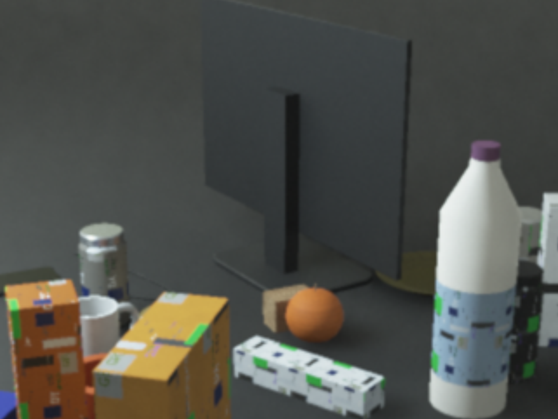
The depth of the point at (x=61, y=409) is 110 cm.
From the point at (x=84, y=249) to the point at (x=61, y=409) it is 37 cm.
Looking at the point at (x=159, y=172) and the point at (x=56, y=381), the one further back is the point at (x=159, y=172).
